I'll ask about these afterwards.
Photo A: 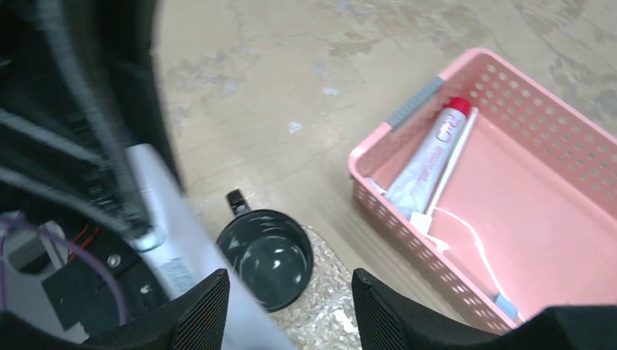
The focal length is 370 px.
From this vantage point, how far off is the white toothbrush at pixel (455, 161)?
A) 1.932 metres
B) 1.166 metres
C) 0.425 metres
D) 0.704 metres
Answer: C)
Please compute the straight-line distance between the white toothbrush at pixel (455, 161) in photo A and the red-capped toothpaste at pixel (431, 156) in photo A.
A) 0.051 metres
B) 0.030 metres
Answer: B)
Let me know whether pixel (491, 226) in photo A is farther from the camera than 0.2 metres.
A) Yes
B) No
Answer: A)
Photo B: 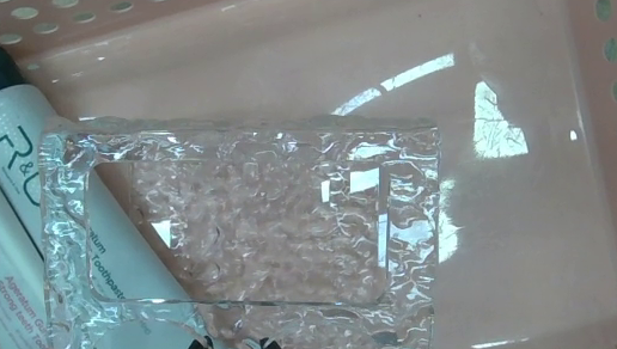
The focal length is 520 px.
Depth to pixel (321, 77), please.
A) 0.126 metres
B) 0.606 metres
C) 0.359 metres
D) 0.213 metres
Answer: D)
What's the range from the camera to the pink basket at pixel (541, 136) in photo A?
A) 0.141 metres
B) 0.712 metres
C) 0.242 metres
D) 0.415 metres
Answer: D)
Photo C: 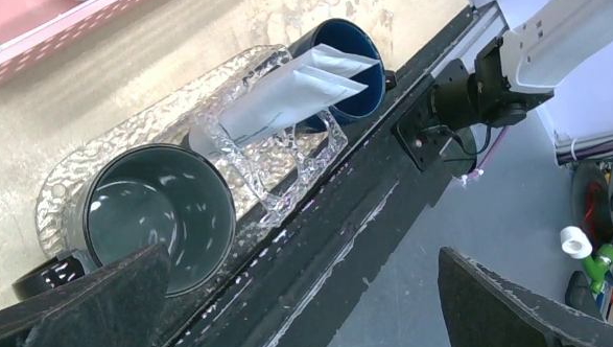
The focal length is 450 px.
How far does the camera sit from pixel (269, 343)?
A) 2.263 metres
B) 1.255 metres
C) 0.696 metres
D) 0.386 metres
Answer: D)
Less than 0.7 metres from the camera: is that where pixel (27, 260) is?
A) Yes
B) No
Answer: A)
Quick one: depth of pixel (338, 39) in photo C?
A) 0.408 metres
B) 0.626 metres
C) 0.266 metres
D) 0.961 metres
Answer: A)
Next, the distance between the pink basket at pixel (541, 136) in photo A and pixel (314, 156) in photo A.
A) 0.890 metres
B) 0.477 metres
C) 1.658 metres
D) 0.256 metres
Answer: D)
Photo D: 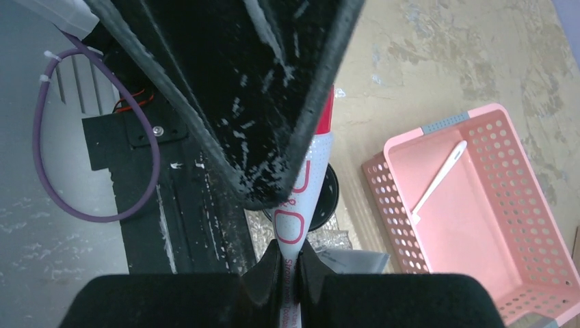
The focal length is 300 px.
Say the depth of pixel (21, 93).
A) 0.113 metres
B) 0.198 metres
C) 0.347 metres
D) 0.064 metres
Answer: C)
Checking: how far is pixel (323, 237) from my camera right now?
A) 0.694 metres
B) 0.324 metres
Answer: B)
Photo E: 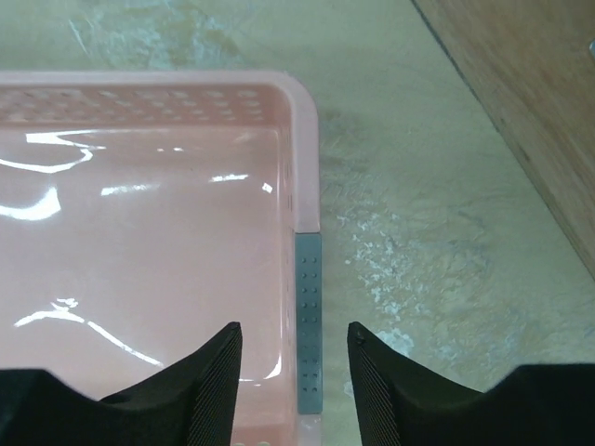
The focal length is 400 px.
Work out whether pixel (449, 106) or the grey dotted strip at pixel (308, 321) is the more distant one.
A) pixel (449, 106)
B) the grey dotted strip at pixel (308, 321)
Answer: A)
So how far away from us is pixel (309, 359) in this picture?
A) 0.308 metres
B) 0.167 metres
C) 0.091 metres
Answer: B)
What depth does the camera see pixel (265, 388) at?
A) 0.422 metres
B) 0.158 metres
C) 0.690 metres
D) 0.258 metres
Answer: D)
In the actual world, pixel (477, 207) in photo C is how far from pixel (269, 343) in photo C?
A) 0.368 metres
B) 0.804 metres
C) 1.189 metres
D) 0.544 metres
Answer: A)
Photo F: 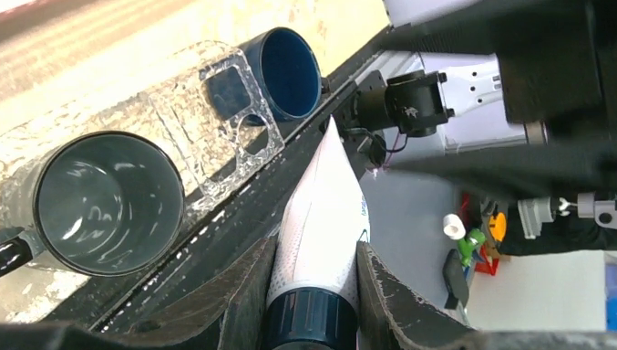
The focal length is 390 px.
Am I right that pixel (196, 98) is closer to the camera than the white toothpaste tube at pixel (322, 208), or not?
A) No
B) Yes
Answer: A)
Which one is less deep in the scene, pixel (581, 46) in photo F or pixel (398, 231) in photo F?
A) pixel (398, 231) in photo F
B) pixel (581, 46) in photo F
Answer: B)
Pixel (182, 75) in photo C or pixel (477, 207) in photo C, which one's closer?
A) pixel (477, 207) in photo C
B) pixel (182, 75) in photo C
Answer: B)
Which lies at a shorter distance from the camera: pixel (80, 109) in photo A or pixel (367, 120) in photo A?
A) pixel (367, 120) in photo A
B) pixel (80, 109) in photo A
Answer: B)
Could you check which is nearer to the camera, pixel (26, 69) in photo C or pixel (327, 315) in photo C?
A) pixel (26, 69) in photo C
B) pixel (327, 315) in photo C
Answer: A)
